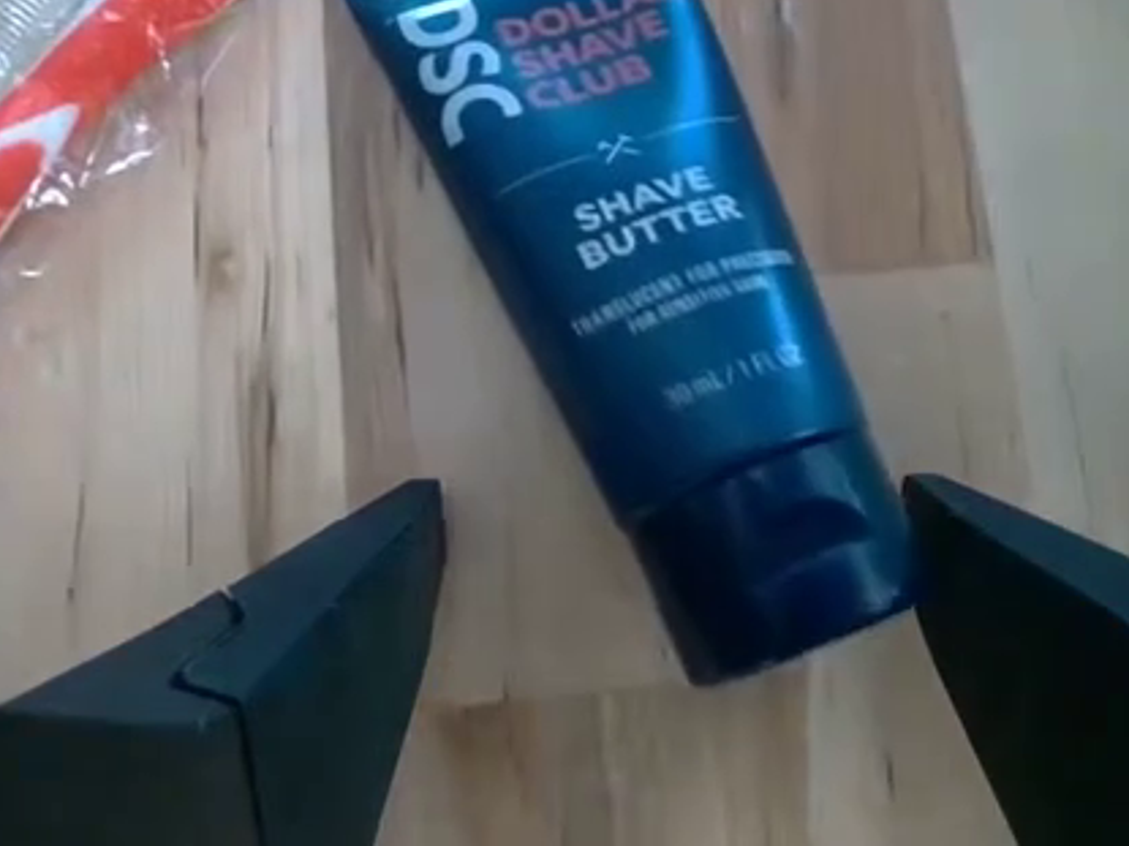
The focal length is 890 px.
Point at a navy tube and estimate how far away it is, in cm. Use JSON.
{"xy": [534, 17], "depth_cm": 11.3}
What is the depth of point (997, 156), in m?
0.120
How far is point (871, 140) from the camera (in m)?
0.120
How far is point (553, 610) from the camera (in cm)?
10.9
